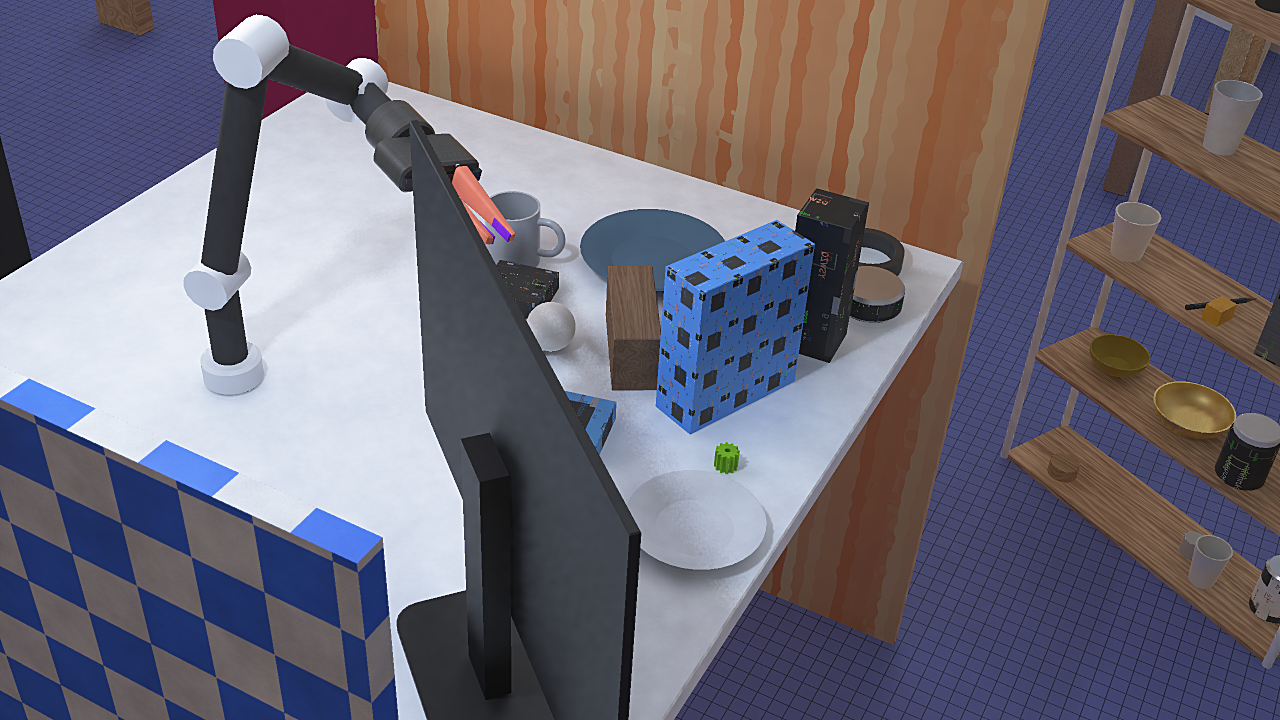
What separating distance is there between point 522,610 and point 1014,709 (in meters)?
1.49

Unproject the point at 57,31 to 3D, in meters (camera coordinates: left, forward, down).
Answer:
(1.749, 4.273, -0.986)

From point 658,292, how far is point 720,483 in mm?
379

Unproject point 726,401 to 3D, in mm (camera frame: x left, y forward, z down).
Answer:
(-99, 1629, 47)

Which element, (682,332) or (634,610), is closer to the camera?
(634,610)

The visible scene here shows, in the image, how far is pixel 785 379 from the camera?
1686 millimetres

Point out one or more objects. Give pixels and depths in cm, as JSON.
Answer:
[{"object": "box", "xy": [732, 324], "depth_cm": 155.8}, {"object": "bulb", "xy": [552, 325], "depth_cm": 168.7}]

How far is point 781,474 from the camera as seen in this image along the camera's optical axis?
1.57 meters

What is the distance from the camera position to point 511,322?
1.04m

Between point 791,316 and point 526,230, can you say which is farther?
point 526,230

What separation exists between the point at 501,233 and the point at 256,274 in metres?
0.52

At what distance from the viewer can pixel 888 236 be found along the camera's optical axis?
192.3cm

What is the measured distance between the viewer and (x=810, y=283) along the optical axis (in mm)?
1680

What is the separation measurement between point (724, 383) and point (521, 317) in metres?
0.61

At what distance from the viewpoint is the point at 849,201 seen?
5.455 feet

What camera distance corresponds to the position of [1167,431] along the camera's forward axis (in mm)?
2616

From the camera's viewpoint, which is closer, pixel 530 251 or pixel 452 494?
pixel 452 494

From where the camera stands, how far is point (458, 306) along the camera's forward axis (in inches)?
47.51
